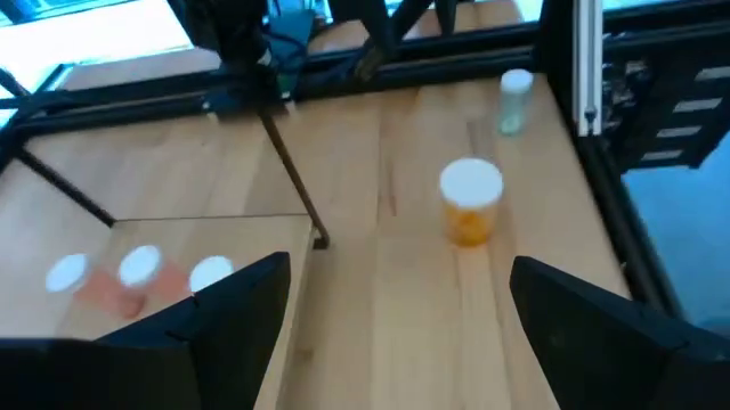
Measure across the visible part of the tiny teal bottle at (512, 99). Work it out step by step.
Physical size: about 6.7 cm
Edge pixels: (505, 134), (519, 69)
Size in pixels = sqrt((519 - 505)^2 + (134 - 69)^2) = 66 px
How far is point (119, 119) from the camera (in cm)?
50.2
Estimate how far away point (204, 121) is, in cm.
48.5
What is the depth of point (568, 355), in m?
0.08
